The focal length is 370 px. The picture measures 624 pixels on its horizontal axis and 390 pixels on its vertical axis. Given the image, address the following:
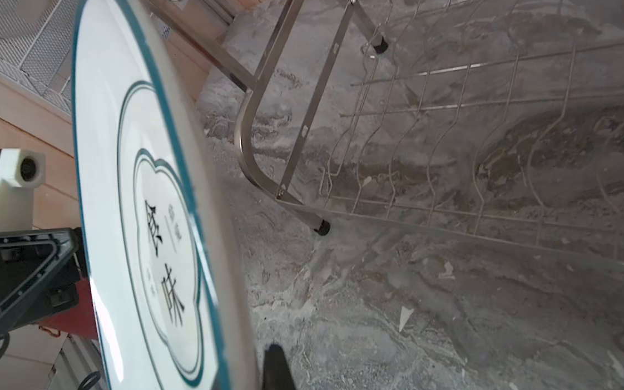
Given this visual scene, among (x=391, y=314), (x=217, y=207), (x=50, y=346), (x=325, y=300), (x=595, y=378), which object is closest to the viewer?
(x=217, y=207)

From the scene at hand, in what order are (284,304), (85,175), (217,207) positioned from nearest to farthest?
(217,207), (85,175), (284,304)

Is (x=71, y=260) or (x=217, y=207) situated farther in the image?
(x=71, y=260)

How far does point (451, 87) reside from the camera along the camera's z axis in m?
0.40

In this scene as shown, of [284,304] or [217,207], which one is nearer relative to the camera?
[217,207]

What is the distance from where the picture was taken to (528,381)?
0.909 ft

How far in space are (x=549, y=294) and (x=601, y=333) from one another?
30 millimetres

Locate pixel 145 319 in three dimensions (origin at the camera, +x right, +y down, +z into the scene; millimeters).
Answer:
(-80, 55, 174)

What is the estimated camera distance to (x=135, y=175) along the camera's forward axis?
15.4cm

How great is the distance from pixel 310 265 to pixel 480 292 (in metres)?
0.16

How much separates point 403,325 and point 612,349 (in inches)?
4.92

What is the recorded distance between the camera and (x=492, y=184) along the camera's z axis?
1.102 ft

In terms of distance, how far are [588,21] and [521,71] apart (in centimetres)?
5.7

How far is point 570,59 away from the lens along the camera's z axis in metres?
0.34

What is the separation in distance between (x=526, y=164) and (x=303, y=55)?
36.5cm

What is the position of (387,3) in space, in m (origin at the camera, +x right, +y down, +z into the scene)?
(0.099, -0.245, 0.508)

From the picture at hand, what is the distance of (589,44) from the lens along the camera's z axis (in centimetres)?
33.4

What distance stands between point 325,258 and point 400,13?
1.013ft

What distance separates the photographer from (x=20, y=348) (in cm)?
64.0

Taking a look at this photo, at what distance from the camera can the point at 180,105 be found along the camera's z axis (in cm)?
6.6

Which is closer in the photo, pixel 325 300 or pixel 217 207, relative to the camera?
pixel 217 207

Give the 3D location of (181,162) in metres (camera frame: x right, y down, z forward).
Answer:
(-0.023, -0.005, 0.063)

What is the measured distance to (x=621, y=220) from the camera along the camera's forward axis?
281 millimetres
